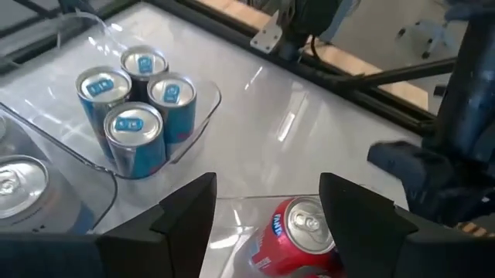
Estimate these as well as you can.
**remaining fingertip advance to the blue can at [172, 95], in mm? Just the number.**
144

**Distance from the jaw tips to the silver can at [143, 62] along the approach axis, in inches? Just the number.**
6.5

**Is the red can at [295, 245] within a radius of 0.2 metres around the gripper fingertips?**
yes

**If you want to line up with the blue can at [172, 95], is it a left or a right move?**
left

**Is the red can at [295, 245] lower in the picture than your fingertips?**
yes

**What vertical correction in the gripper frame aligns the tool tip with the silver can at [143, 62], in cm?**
up: 4.5

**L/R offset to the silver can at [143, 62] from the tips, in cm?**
left: 11.7

